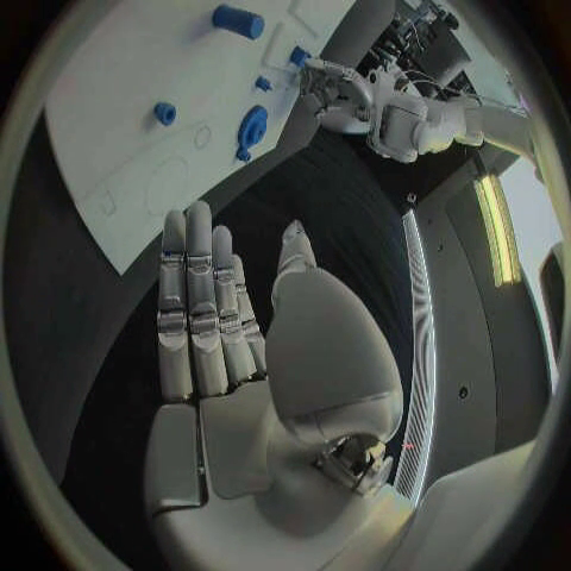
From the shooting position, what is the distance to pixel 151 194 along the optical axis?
130 mm

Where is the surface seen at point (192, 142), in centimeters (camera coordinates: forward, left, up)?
(13.6, 10.0, 12.8)

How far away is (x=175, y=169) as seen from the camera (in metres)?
0.141

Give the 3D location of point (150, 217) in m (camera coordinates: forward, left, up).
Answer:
(0.147, 0.156, 0.065)

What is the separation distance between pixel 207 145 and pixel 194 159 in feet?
0.074

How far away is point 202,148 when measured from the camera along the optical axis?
158mm

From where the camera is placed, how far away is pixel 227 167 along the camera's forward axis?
0.236 metres

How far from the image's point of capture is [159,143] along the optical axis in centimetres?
10.1

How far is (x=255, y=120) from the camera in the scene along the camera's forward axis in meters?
0.191

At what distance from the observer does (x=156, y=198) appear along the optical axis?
140mm

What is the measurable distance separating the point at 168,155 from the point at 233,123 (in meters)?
0.101

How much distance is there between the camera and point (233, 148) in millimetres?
214

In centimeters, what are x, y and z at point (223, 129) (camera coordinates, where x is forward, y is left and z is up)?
(16.4, 7.6, 16.3)

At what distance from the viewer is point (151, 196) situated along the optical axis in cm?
13.2
